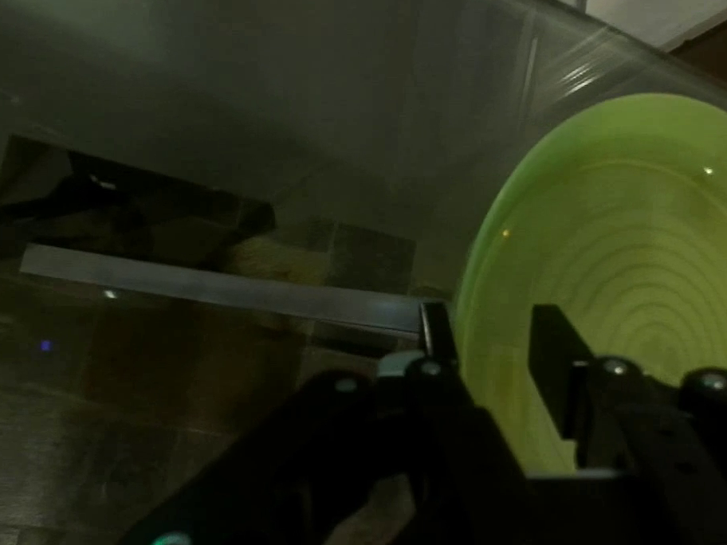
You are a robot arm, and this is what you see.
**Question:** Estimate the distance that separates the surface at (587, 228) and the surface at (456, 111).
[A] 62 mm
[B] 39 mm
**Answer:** A

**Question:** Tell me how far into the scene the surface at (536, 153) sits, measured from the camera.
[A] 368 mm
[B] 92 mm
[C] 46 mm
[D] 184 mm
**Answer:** D

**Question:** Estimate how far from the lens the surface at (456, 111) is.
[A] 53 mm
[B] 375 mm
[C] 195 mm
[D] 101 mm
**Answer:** C

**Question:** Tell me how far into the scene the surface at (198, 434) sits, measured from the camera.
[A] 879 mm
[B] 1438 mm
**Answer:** A

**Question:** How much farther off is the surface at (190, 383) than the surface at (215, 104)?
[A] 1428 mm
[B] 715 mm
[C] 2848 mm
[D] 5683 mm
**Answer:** B

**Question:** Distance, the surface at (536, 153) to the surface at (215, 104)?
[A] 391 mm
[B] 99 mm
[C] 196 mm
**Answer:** B

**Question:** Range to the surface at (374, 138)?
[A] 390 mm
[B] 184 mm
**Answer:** B

